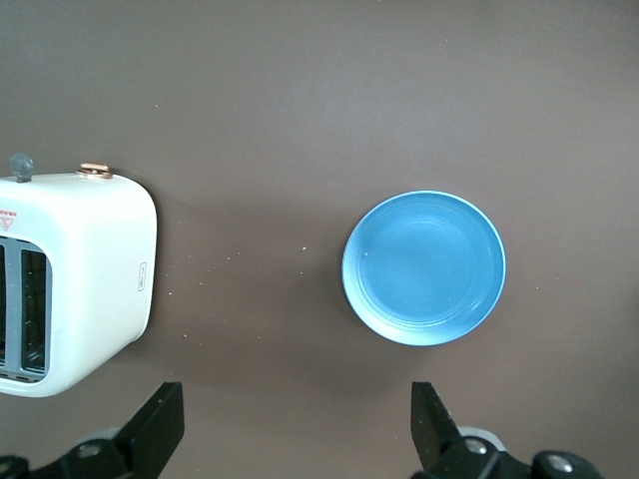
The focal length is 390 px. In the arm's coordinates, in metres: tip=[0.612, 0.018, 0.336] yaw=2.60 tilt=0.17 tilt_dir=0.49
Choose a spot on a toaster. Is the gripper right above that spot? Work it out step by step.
Toaster: pixel (78, 232)
Spot straight below the gripper: (338, 228)
Gap right in the picture ≈ -0.237 m
Gap up in the picture ≈ 0.030 m
Picture right, in the arm's axes = (cos(yaw), sin(yaw)) = (cos(2.60), sin(2.60)) = (-0.857, 0.516)
Picture up, in the arm's axes = (-sin(yaw), cos(yaw)) = (-0.516, -0.857)
Move = gap right · picture right + gap up · picture up = -0.237 · (-0.857, 0.516) + 0.030 · (-0.516, -0.857) = (0.188, -0.148) m
New position = tip + move = (0.612, 0.018) + (0.188, -0.148) = (0.800, -0.130) m
Length of the move = √(0.188² + (-0.148)²) = 0.239 m
Lined up (within 0.02 m)? 0.239 ≥ 0.02, so no
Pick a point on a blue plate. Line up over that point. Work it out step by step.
Blue plate: pixel (424, 263)
Spot straight below the gripper: (338, 228)
Gap right in the picture ≈ 0.110 m
Gap up in the picture ≈ -0.045 m
Picture right, in the arm's axes = (cos(yaw), sin(yaw)) = (cos(2.60), sin(2.60)) = (-0.857, 0.516)
Picture up, in the arm's axes = (-sin(yaw), cos(yaw)) = (-0.516, -0.857)
Move = gap right · picture right + gap up · picture up = 0.110 · (-0.857, 0.516) + (-0.045) · (-0.516, -0.857) = (-0.071, 0.095) m
New position = tip + move = (0.612, 0.018) + (-0.071, 0.095) = (0.541, 0.113) m
Length of the move = √((-0.071)² + 0.095²) = 0.119 m
Lined up before the move (within 0.02 m)? 0.119 ≥ 0.02, so no
